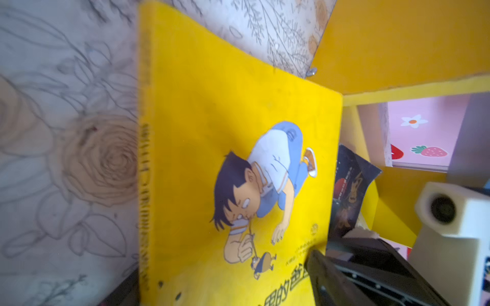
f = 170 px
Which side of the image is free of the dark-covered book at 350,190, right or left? Left
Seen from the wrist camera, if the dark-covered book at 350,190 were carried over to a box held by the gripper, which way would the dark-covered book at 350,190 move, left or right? Left
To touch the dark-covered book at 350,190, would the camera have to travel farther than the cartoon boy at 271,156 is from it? Yes
